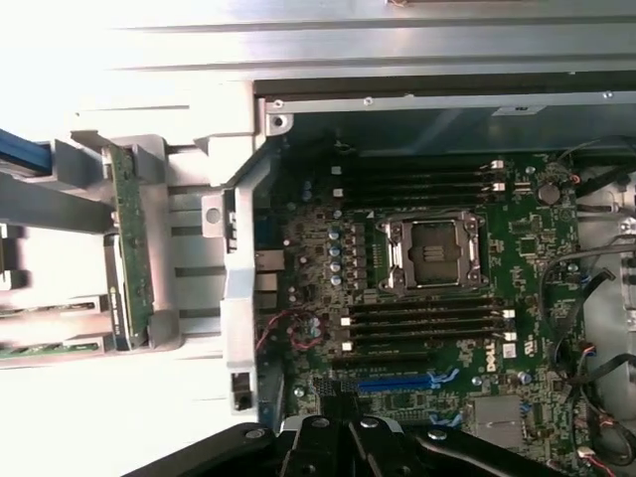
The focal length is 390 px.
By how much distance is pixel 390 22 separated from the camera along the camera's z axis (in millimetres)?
392

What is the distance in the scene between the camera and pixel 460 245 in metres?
0.361

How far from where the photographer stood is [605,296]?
38.5 centimetres

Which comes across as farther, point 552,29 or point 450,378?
point 552,29

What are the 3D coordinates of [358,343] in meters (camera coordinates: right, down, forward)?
(0.037, 0.091, 0.357)

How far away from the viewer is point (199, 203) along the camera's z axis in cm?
37.9

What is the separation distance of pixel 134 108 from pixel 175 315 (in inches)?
8.12

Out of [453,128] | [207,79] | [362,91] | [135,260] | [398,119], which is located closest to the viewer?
[362,91]

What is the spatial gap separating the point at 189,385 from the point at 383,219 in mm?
241

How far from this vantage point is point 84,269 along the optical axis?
364 mm

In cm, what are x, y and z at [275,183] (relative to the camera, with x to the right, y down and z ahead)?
(-3.8, -5.5, 36.3)

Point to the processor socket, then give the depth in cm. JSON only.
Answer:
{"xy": [432, 252], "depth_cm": 36.2}

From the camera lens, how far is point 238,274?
8.72 inches

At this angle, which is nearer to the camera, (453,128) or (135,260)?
(453,128)

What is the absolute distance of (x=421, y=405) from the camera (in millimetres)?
361

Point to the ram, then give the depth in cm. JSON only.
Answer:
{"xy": [130, 248], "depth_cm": 31.1}

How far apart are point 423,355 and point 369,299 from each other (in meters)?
0.071

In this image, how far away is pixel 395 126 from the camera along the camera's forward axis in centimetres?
28.5

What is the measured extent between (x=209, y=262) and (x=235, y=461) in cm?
30.1
